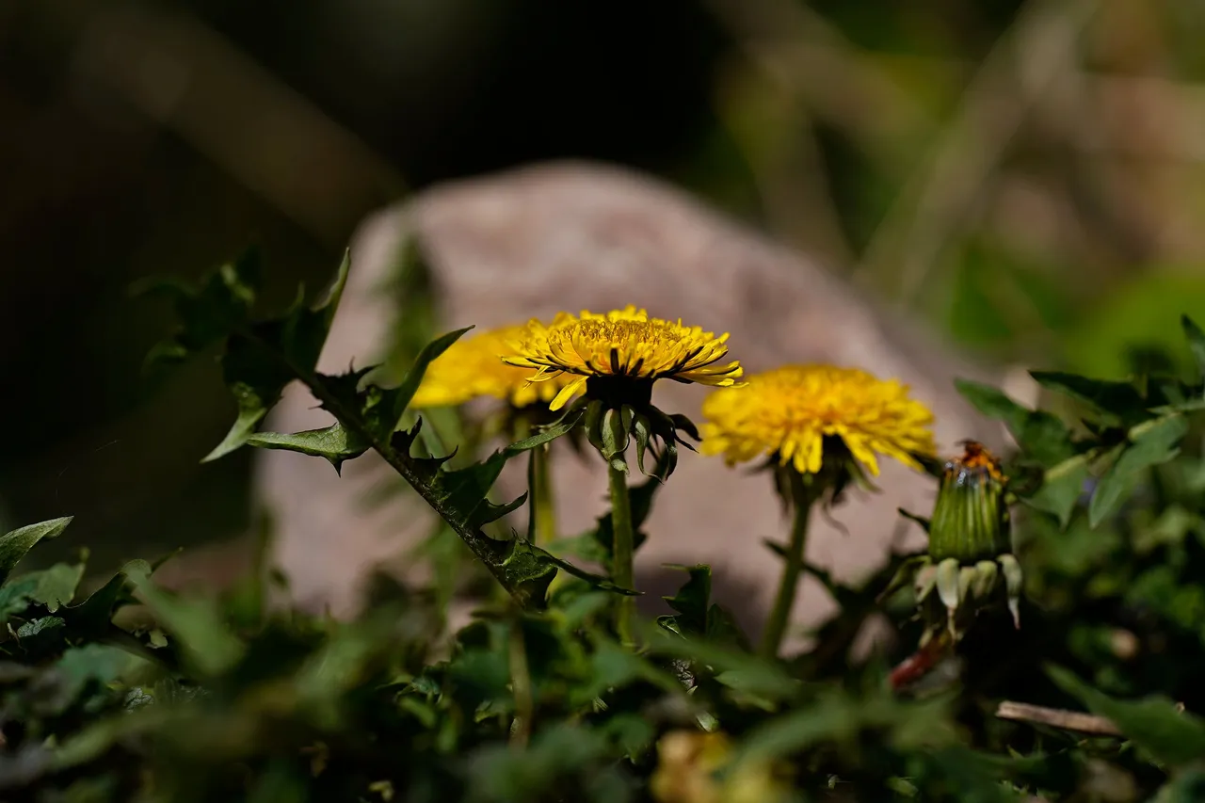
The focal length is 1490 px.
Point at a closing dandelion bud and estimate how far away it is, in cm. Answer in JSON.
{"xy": [969, 548], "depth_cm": 22.7}
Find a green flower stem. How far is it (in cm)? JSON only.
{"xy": [790, 570], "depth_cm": 25.5}
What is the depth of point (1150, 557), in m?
0.286
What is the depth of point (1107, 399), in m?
0.251
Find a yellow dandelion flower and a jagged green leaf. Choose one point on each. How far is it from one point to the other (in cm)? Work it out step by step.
Yellow dandelion flower: at (619, 350), depth ≈ 20.9 cm
Jagged green leaf: at (272, 360), depth ≈ 20.9 cm
Gap across the image ≈ 4.9 cm
Depth gap = 20.9 - 20.9 = 0.0 cm
Total distance = sqrt(gap across the image^2 + depth gap^2) = sqrt(4.9^2 + 0.0^2) = 4.9 cm
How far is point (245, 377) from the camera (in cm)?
20.8
